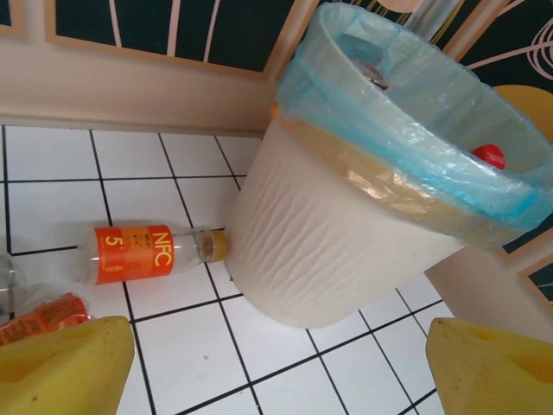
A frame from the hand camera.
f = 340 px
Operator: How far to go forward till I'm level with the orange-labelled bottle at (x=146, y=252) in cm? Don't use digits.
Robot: twenty-two centimetres
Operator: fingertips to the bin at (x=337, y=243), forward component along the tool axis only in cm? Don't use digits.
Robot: eighteen centimetres
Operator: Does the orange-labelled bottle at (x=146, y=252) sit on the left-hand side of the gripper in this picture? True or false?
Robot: true
